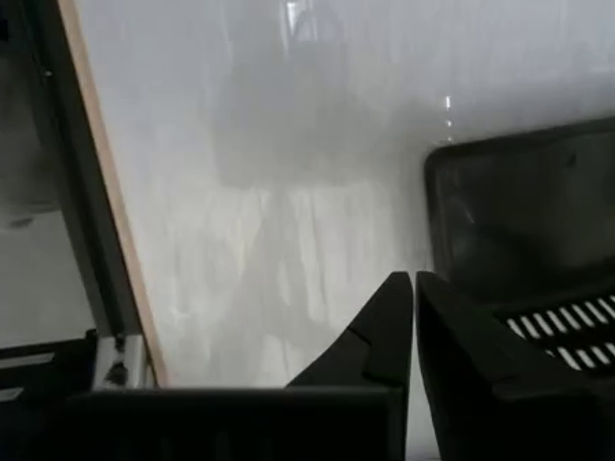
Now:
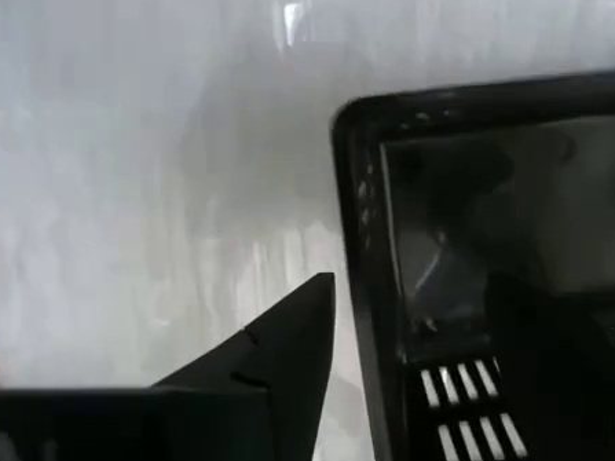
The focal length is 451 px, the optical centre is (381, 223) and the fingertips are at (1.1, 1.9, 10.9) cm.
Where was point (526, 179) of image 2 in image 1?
[540, 183]
